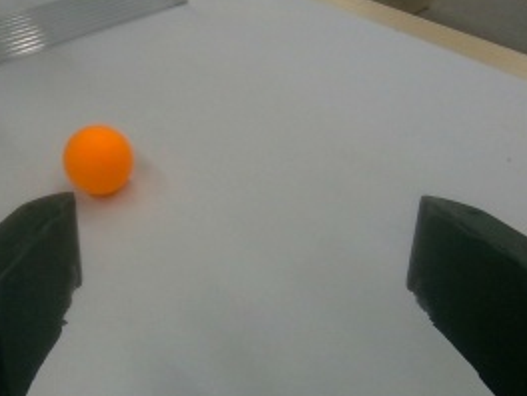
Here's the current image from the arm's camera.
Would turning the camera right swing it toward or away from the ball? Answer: Away from
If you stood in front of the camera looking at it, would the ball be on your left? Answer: No
